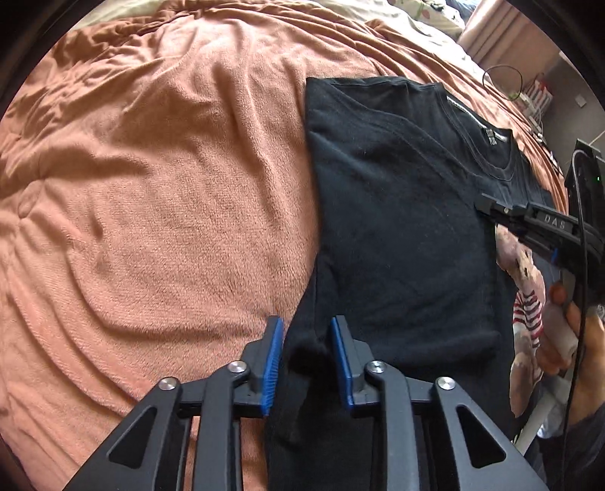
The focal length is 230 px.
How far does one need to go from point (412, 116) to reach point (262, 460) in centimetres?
29.1

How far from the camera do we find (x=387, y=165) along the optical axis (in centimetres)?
15.8

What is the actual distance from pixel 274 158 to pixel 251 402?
147mm

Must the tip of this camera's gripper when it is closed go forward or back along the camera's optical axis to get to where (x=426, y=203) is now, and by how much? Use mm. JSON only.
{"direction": "forward", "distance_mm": 27}

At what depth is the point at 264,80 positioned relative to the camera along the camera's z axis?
16.0 centimetres

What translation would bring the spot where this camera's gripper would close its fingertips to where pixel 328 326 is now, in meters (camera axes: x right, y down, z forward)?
(0.014, -0.001, -0.010)

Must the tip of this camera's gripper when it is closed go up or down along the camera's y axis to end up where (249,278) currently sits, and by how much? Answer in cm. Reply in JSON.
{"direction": "up", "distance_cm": 2.6}

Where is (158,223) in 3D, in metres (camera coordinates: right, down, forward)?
(-0.090, -0.024, 0.123)

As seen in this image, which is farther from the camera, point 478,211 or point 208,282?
point 478,211

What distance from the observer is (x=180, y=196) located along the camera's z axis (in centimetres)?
13.0

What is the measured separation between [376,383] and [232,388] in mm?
49

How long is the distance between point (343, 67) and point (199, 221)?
21.9 cm

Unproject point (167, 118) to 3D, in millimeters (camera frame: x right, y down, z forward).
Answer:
(-106, -112, 134)

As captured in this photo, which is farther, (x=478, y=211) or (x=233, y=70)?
(x=478, y=211)

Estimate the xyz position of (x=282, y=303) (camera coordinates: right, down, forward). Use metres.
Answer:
(-0.011, 0.022, 0.123)

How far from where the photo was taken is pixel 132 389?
0.086m

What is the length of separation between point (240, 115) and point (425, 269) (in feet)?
0.568

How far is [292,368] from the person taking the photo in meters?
0.107

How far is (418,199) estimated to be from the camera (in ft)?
0.512

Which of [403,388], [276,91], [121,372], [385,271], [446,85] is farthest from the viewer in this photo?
[446,85]

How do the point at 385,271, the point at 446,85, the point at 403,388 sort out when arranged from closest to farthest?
the point at 403,388 → the point at 385,271 → the point at 446,85

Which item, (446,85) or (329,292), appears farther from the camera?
(446,85)

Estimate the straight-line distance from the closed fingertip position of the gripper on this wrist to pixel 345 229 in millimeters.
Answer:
60

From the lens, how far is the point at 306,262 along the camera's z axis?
0.133 m

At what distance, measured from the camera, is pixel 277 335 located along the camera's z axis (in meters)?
0.101

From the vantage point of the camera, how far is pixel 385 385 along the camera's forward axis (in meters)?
0.066

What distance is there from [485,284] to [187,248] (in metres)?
0.221
